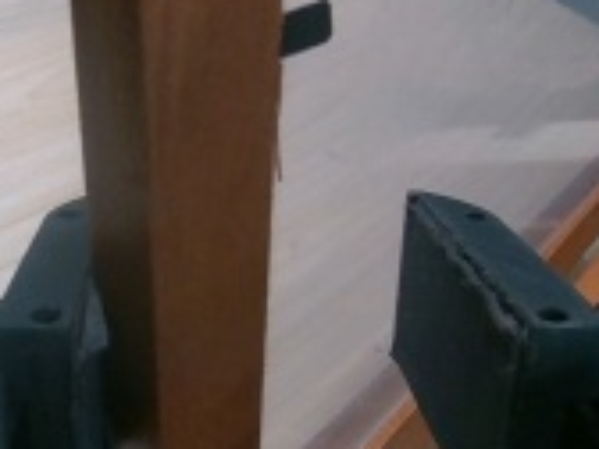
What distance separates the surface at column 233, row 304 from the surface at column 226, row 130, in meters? 0.017 m
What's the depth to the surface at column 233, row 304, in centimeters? 6.8 cm
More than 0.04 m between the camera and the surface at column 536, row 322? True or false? True
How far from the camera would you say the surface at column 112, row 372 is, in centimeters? 7.3 cm
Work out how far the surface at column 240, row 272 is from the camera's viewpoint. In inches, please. 2.6 in
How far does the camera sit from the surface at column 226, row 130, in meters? 0.060 m
